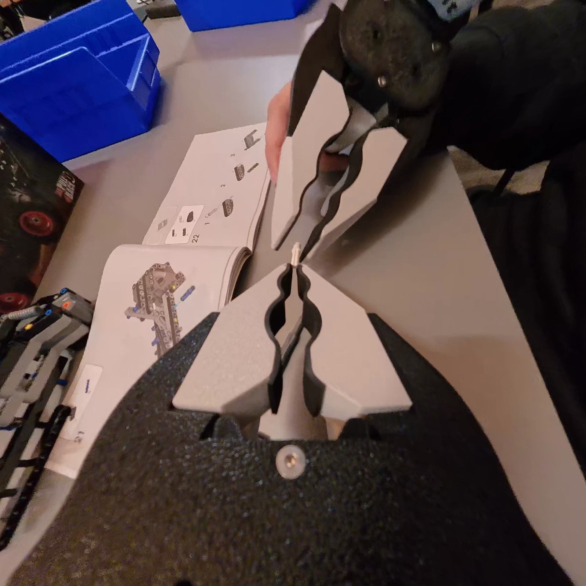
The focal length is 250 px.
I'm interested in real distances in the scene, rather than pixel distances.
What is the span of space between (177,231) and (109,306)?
0.095m

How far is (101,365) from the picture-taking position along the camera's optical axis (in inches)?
8.05

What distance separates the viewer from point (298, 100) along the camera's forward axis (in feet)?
0.454

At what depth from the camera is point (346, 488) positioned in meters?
0.046

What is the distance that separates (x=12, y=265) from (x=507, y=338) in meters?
0.436

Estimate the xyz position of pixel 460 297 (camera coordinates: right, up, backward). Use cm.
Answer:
(11.4, -0.3, -16.8)

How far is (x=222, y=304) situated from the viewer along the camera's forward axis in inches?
7.37

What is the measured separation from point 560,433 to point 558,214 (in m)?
0.170

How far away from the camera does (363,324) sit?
3.61 inches

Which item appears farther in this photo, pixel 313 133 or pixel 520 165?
pixel 520 165

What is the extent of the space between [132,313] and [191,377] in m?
0.172

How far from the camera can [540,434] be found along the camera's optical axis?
12.9 centimetres

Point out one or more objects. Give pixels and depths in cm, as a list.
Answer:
- tabletop (412, 317): 16.9 cm
- partly built model (35, 342): 19.2 cm
- instruction booklet (206, 203): 26.7 cm
- small pale pin (296, 252): 15.5 cm

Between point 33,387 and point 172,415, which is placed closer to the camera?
point 172,415

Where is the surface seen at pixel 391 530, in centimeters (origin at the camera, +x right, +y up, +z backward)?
(1.7, -4.0, -4.1)

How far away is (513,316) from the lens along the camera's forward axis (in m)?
0.156

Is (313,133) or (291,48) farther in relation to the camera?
(291,48)

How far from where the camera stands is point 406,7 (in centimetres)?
14.0
